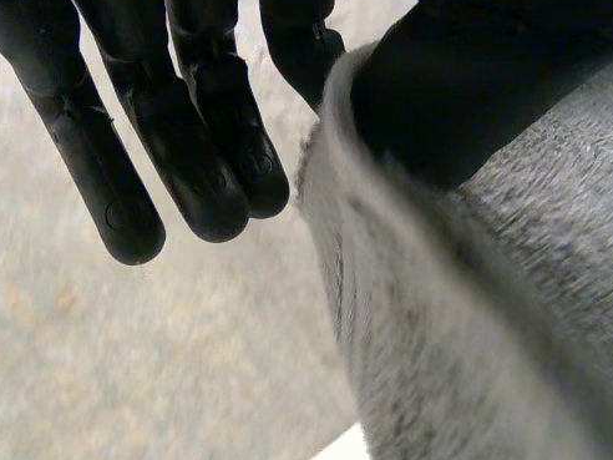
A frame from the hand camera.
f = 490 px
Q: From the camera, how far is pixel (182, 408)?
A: I'd estimate 69.5 cm.
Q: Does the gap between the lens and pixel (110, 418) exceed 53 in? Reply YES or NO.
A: NO
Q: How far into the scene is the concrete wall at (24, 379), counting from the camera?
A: 63.0 cm from the camera.
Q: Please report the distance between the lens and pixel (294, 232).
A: The depth is 76.5 cm.
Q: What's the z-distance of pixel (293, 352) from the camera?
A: Approximately 75.4 cm.
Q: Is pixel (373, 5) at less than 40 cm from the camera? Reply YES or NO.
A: NO
